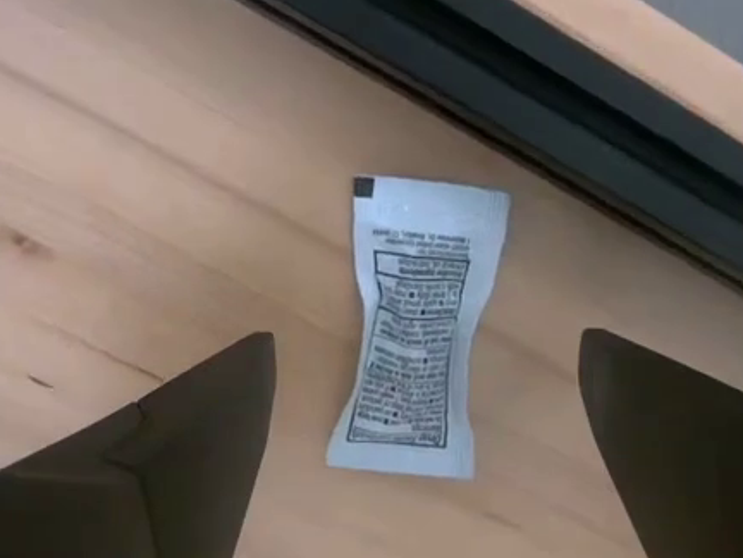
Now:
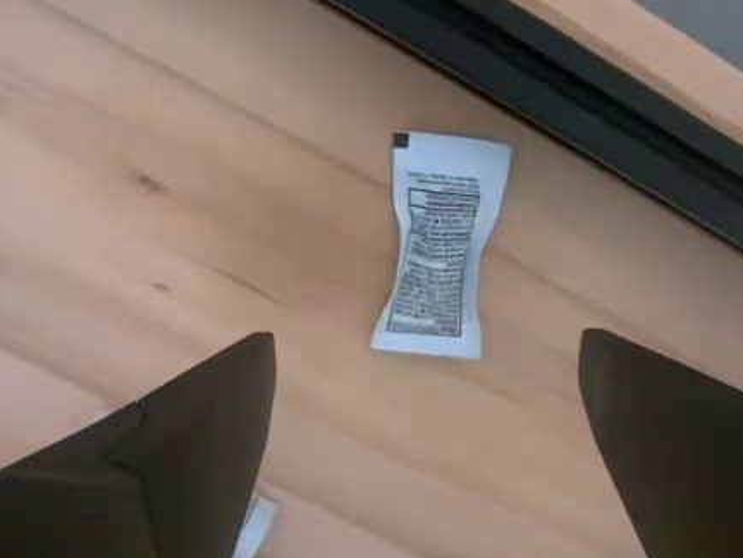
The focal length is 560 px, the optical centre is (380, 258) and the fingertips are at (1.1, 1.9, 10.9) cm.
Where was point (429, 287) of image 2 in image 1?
[403, 383]
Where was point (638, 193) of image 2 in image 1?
[676, 255]
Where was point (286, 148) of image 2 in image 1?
[217, 201]
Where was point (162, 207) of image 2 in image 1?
[44, 275]
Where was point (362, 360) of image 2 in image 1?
[315, 481]
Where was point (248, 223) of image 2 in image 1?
[160, 296]
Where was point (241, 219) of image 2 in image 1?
[151, 291]
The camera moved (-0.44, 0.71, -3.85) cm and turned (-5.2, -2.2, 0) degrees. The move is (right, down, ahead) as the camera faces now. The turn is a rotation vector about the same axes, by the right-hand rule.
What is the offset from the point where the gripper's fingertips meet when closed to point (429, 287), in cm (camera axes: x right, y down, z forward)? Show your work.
In image 1: (403, 383)
Lens distortion: small
With the camera's turn undone = (403, 383) rotated by (5.2, 2.2, 0) degrees = (424, 331)
Shift in y = 331 - 287 = 44 px
Pixels from centre = 331 - 258 = 73 px
Depth = (focal length * move down - pixels from centre * move ahead) / shift = (560 * 0.71 - 73 * (-3.85)) / 44 = (397.6 - (-281.05)) / 44 = 678.65 / 44 = 15.4 cm
Right of the camera = (x - centre x) * depth / focal length = (429 - 380) * 15.4 / 560 = 1.3 cm
Down from the camera = (y - centre y) * depth / focal length = (287 - 258) * 15.4 / 560 = 0.8 cm
Offset = (right, down, depth) - fingertips = (1.3, 0.8, 15.4) - (1.1, 1.9, 10.9) = (0.2, -1.1, 4.5) cm
Between the fingers? no
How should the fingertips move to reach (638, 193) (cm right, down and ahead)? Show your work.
In image 1: (676, 255)
Lens distortion: small
With the camera's turn undone = (676, 255) rotated by (5.2, 2.2, 0) degrees = (706, 203)
Shift in x = 706 - 638 = 68 px
Pixels from centre = 706 - 380 = 326 px
Depth = (focal length * move right - pixels from centre * move ahead) / shift = (560 * (-0.44) - 326 * (-3.85)) / 68 = (-246.4 - (-1255.1)) / 68 = 1008.7 / 68 = 14.8 cm
Right of the camera = (x - centre x) * depth / focal length = (638 - 380) * 14.8 / 560 = 6.8 cm
Down from the camera = (y - centre y) * depth / focal length = (193 - 258) * 14.8 / 560 = -1.7 cm
Offset = (right, down, depth) - fingertips = (6.8, -1.7, 14.8) - (1.1, 1.9, 10.9) = (5.7, -3.6, 3.9) cm
Between the fingers? no
